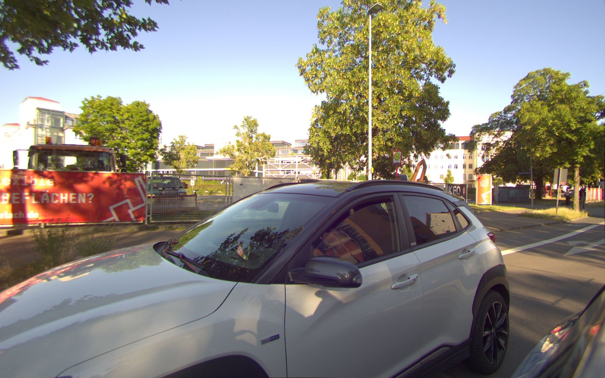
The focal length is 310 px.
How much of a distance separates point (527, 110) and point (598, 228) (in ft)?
35.3

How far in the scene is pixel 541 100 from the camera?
2290 centimetres

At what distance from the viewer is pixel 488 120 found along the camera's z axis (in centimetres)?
3954

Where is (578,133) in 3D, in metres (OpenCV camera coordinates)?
(18.05, -3.21, 20.16)

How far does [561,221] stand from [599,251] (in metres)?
10.3

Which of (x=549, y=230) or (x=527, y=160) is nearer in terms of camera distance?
(x=549, y=230)

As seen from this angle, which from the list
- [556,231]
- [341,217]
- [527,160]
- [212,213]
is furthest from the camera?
[527,160]

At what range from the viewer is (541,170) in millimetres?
32986

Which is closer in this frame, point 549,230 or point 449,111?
point 549,230

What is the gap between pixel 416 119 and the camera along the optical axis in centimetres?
1501

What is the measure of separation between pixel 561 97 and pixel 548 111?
4.47 feet

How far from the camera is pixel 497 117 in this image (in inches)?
1590

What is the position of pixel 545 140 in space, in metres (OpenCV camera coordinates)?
(17.55, -3.10, 22.25)

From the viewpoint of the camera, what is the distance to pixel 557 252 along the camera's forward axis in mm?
7854

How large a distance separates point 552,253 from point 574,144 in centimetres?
1860

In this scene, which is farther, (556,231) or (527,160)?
(527,160)

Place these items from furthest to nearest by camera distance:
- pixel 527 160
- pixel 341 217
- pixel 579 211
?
pixel 527 160
pixel 579 211
pixel 341 217

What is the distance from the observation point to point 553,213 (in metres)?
18.8

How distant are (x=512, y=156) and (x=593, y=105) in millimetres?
21931

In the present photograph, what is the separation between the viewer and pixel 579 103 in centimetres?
1906

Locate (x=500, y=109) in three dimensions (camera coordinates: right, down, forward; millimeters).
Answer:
(25118, -9125, 38913)

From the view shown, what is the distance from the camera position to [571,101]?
20145 millimetres

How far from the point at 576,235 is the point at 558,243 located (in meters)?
2.70
